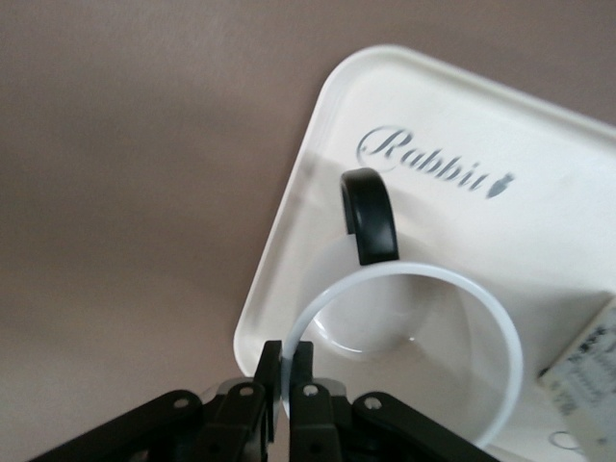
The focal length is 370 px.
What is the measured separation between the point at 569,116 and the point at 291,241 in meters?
0.17

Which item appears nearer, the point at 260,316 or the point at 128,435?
the point at 128,435

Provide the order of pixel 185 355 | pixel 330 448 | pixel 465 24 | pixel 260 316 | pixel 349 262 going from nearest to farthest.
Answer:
pixel 330 448
pixel 349 262
pixel 465 24
pixel 260 316
pixel 185 355

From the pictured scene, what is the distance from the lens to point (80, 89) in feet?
0.75

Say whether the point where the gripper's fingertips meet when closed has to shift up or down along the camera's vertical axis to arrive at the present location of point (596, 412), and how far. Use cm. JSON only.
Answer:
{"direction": "down", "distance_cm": 2.9}

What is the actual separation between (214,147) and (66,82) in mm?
100

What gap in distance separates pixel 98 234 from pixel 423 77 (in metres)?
0.23

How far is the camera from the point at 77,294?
0.861ft

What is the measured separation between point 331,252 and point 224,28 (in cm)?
14.0

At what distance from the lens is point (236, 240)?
0.24 meters

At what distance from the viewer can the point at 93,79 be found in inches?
8.85

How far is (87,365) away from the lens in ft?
0.91

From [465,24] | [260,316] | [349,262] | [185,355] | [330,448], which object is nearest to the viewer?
[330,448]

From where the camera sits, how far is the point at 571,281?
8.58 inches

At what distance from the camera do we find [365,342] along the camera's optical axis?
8.65 inches

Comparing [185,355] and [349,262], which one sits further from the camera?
[185,355]

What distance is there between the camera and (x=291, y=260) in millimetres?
233

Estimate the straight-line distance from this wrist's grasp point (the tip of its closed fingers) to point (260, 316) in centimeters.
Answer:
8.2

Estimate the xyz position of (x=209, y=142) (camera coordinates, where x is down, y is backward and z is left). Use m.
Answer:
(-0.056, -0.226, 0.062)

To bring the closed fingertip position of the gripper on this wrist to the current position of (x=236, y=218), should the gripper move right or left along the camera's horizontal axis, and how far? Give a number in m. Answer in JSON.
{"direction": "left", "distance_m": 0.037}

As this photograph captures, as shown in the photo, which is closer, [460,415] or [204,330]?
[460,415]

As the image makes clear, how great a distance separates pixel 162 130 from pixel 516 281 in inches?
9.17

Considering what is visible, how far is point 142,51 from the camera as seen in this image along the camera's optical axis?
21.7 cm

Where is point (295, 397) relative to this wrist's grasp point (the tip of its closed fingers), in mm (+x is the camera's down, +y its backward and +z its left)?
(-12, 49, -6)

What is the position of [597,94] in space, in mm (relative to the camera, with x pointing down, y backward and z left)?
(-74, -195, -151)

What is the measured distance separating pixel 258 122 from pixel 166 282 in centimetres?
12.3

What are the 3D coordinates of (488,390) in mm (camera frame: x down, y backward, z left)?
(66, -157, -75)
